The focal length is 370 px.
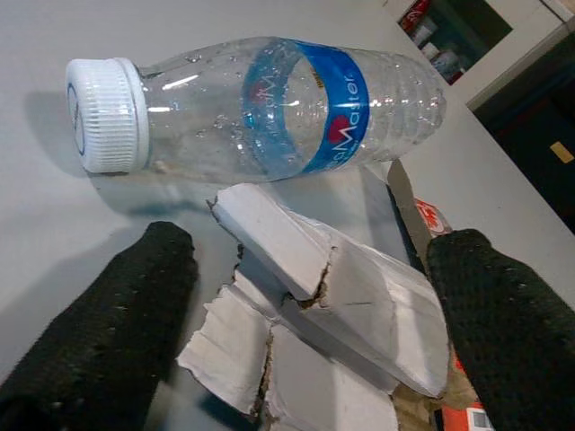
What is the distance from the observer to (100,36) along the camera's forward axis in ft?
0.453

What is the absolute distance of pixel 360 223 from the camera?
0.181 metres

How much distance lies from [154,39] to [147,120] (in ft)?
0.277

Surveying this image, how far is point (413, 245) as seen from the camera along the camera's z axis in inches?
7.32

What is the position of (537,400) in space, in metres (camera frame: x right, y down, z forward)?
(0.042, 0.032, 0.060)

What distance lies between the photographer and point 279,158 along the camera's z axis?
127mm

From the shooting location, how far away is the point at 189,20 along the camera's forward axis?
7.22 inches

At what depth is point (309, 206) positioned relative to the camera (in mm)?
162

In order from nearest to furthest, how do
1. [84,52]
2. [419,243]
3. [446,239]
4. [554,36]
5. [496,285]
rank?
1. [496,285]
2. [446,239]
3. [84,52]
4. [419,243]
5. [554,36]

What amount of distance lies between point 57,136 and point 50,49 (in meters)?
0.038

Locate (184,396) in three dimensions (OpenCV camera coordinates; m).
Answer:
(-0.025, 0.045, 0.085)

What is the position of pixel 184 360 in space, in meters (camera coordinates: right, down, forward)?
(-0.021, 0.030, 0.072)

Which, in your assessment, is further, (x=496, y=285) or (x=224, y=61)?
(x=224, y=61)

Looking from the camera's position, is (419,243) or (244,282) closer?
(244,282)

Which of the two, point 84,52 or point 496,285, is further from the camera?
point 84,52

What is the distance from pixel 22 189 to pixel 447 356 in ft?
0.421

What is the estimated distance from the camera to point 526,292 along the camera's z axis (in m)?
0.067

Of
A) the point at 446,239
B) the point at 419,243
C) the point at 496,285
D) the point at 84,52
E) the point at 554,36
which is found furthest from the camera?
the point at 554,36

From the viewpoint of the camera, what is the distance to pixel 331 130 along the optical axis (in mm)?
127

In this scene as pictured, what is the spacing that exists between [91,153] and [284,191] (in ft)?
0.266

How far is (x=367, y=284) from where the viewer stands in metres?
0.106

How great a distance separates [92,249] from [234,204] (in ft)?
0.130

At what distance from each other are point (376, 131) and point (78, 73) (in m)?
0.104
